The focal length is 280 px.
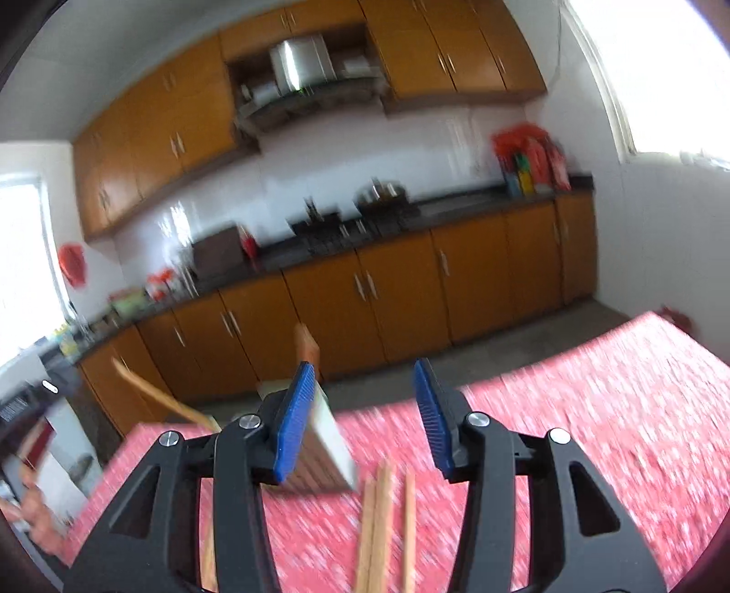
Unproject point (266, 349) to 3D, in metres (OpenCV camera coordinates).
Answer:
(-0.543, 0.290, 1.476)

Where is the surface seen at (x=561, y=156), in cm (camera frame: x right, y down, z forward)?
(123.1, -87.7, 127.4)

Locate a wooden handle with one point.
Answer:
(155,391)

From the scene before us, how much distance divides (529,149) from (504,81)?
0.482m

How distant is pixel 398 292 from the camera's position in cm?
141.3

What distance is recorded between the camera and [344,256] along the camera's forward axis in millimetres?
1341

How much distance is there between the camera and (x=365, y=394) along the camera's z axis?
4.715 feet

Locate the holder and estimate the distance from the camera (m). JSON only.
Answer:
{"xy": [327, 452], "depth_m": 0.259}

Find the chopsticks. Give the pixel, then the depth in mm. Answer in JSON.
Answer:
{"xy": [378, 524], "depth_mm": 237}

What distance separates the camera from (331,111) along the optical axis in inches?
62.92

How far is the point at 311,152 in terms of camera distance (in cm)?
168.4

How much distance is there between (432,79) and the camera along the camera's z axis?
1233 millimetres

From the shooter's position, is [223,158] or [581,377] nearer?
[581,377]

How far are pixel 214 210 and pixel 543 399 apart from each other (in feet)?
6.947

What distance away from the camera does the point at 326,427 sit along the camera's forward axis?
0.847 ft

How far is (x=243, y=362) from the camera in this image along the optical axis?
1.499 meters

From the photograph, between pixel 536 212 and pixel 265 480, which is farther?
pixel 536 212

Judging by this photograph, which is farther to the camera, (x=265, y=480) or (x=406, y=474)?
(x=406, y=474)

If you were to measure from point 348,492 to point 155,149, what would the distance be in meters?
2.018

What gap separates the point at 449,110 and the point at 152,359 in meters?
2.685
